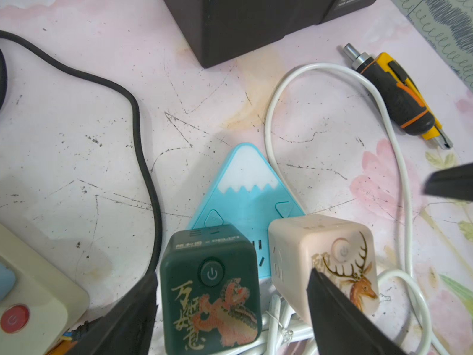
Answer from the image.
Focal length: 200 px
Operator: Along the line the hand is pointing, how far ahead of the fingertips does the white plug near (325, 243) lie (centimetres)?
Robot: About 3.2 centimetres.
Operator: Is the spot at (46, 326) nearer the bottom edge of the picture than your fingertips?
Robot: Yes.
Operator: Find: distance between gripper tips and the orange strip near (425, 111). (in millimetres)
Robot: About 316 millimetres.
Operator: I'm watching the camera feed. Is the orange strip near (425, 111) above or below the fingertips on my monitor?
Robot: Above.
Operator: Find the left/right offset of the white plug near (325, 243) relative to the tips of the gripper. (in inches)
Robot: Right: 2.3 inches.
